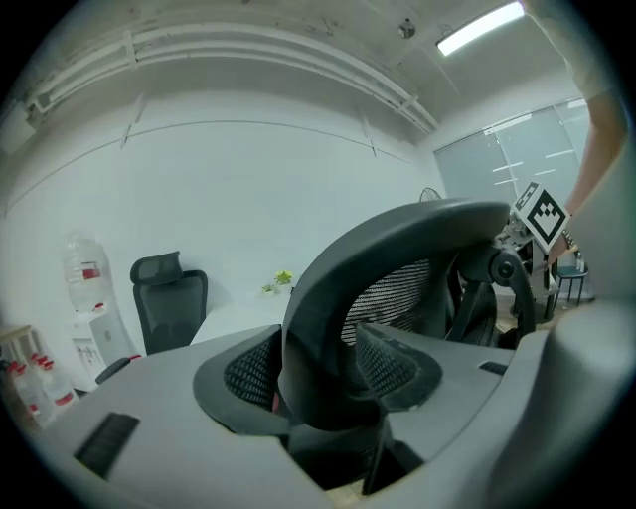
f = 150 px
Question: Point column 316, row 181 nearer to the lens than point column 368, row 172? Answer in JSON.
Answer: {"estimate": true}

Question: Give me the depth of point column 348, row 202. (Unit: m) Answer in JSON.
Answer: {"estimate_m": 1.51}

Question: For this photo, is point column 266, row 137 or point column 212, row 197 closer to the camera? Answer in JSON.
Answer: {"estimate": "point column 212, row 197"}

